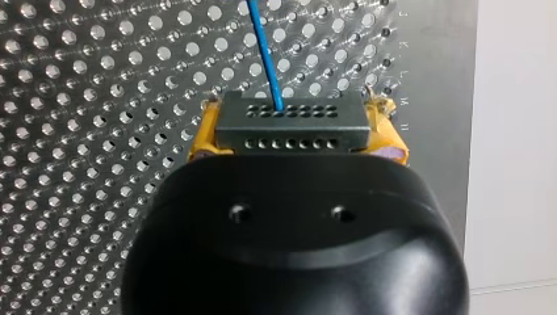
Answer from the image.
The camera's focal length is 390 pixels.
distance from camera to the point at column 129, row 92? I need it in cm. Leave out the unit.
28.4
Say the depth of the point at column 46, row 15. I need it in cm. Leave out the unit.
26.1
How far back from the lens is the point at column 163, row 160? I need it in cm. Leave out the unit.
30.8
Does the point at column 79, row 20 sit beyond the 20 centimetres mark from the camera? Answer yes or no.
yes
